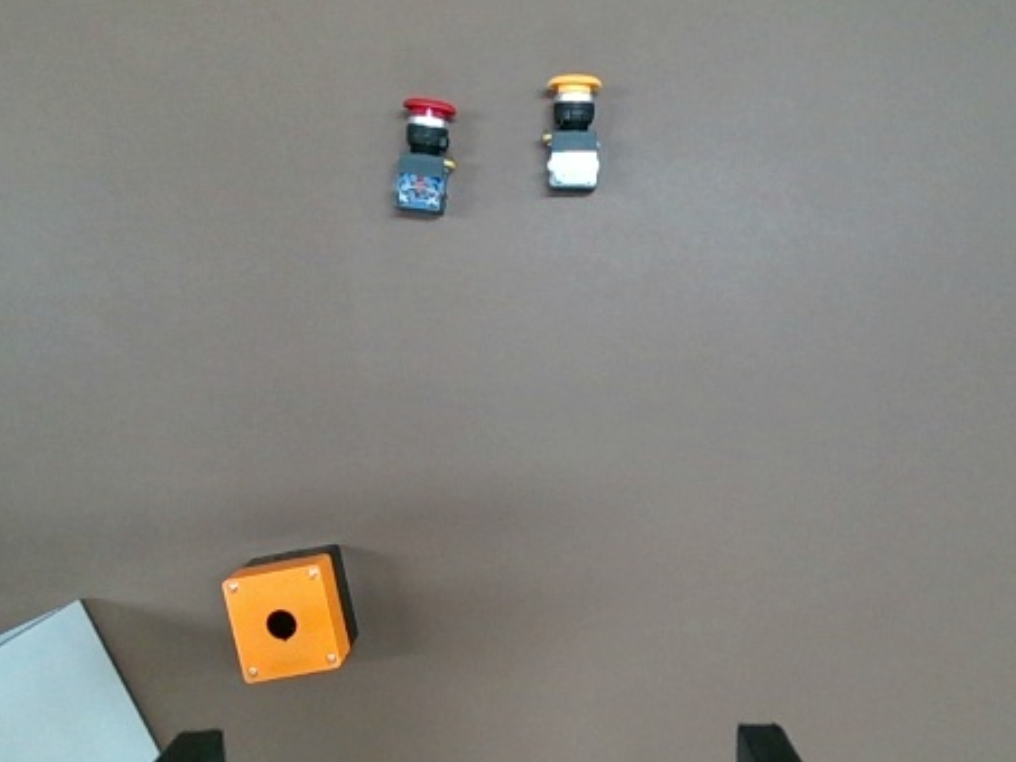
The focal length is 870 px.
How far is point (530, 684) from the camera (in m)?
0.693
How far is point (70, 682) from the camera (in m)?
0.623
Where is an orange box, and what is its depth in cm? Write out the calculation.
Position in the image: (292, 615)
Edge pixels: (277, 554), (304, 674)
Size in pixels = √((304 - 277)² + (674 - 554)²) = 123 px
Real size ≈ 8.9 cm
Depth = focal length × real size / size in pixels = 870 × 8.9 / 123 = 63.0 cm
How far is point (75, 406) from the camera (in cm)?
66.6
